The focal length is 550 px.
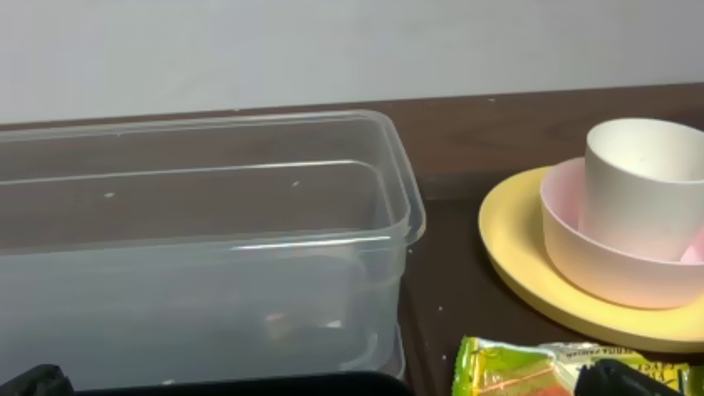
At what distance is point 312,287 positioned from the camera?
248 mm

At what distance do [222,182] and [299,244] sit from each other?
0.467ft

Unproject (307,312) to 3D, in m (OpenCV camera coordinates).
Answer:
(-0.022, 0.055, 0.259)

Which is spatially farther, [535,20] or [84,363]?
[535,20]

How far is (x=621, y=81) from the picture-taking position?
2.064 ft

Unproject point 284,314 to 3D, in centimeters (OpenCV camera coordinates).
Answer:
(-3.3, 5.6, 25.9)

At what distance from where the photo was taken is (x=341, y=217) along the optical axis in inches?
14.58

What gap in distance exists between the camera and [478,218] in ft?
1.265

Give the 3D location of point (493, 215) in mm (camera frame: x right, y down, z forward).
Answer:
(101, 13, 399)

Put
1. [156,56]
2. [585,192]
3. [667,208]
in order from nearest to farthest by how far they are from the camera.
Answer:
1. [667,208]
2. [585,192]
3. [156,56]

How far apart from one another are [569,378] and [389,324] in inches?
3.74

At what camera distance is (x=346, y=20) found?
0.562 m

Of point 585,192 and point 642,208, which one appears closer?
point 642,208

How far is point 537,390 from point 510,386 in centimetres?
1.3

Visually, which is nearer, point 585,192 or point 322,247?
point 322,247

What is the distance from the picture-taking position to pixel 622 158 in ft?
1.099

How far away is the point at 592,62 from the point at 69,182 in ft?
1.779

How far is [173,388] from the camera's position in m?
0.241

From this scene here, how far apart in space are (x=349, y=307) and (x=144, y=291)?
94 millimetres

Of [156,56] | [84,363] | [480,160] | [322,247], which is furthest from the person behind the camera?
[156,56]

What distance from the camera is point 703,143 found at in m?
0.324

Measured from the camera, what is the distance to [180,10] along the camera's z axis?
1.761 ft

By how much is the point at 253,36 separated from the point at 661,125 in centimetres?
38.4
